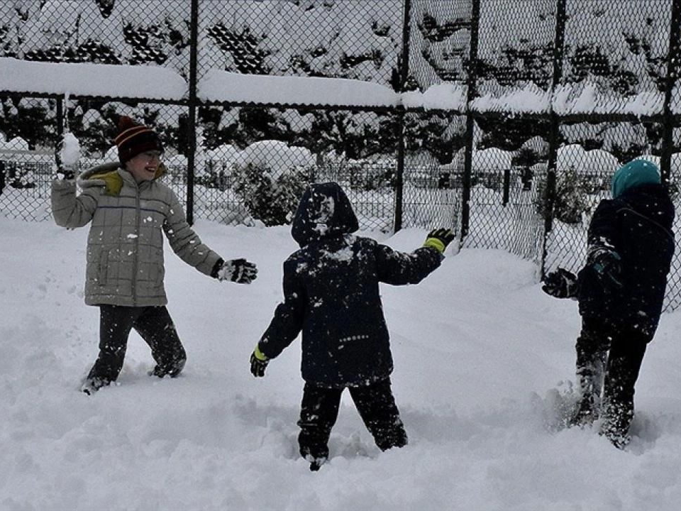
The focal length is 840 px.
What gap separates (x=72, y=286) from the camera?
6.33 m

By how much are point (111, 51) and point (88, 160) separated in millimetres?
2874

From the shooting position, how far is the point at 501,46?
8324 mm

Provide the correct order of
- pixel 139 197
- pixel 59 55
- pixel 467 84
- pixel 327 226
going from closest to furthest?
pixel 327 226, pixel 139 197, pixel 467 84, pixel 59 55

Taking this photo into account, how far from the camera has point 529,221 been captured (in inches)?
313

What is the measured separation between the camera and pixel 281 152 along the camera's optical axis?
10.3 meters

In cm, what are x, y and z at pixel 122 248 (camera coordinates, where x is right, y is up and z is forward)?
(-113, 3, 435)

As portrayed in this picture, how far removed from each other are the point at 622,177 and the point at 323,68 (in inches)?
300

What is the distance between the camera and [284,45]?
1105 centimetres

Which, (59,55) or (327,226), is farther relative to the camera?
(59,55)

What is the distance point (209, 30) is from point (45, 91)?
229 cm

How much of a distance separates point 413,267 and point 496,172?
8.91 m

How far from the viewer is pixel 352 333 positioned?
355cm

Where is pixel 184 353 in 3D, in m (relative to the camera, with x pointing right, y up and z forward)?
(-0.86, -0.54, 4.61)

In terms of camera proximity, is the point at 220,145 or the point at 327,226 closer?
the point at 327,226

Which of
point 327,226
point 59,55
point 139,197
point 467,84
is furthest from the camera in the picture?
point 59,55

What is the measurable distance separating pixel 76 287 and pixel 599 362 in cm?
390

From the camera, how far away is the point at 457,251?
8.49 m

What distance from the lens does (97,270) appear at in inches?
171

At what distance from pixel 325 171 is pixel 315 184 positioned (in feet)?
25.7

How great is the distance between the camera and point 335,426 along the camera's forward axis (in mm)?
4062

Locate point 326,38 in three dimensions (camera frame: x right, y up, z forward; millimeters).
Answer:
(-183, 2871, 11101)

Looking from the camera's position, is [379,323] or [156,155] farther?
[156,155]
